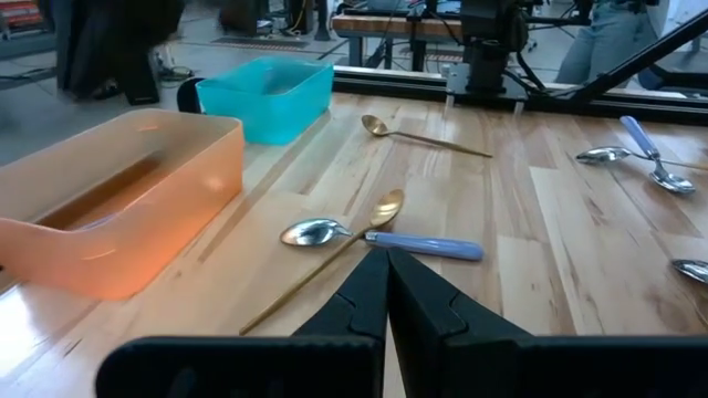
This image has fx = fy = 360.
The z-distance from the camera to pixel x=85, y=200 is 323 mm.
In this image, the depth of pixel x=49, y=60 is roughly 3332 mm.
The distance between the camera and pixel x=105, y=76 comes out to 230 mm.
